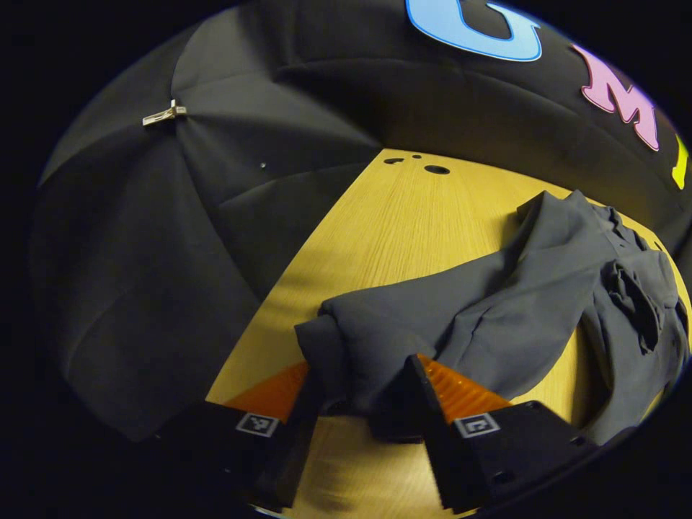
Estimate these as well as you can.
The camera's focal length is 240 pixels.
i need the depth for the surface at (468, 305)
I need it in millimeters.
157
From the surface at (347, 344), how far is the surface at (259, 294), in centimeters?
54.8
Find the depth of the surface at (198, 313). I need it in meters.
0.473
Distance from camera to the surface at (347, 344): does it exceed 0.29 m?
no
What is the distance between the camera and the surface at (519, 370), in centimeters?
10.3
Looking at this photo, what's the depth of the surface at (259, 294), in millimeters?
619
